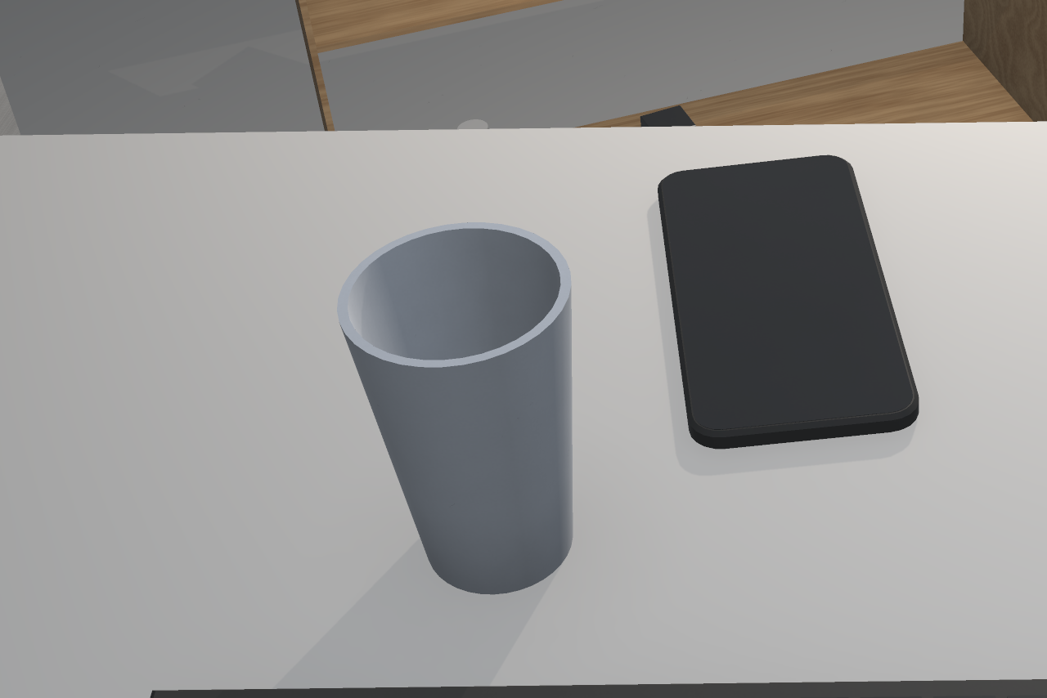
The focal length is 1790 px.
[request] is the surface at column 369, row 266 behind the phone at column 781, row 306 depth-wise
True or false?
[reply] false
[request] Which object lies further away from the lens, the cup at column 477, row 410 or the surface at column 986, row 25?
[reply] the surface at column 986, row 25
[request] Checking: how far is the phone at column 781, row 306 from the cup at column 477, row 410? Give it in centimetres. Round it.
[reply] approximately 17 centimeters
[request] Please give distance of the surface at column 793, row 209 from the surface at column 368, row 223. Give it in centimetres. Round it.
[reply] approximately 17 centimeters
